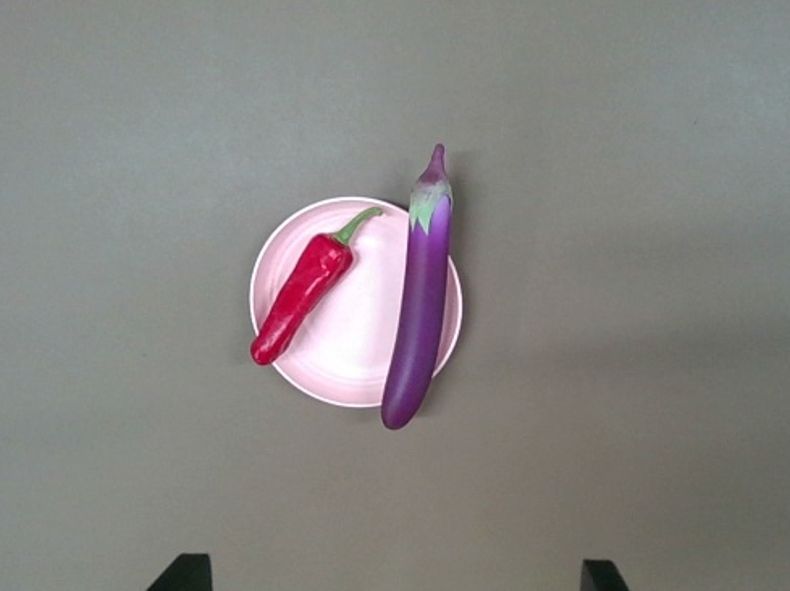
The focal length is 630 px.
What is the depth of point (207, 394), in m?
0.64
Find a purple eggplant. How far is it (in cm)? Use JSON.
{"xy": [417, 312], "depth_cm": 53.6}
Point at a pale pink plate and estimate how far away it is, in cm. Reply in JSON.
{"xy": [349, 328], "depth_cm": 60.8}
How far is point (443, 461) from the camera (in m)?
0.65
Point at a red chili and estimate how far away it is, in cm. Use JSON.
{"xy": [304, 293], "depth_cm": 56.8}
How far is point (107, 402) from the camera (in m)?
0.64
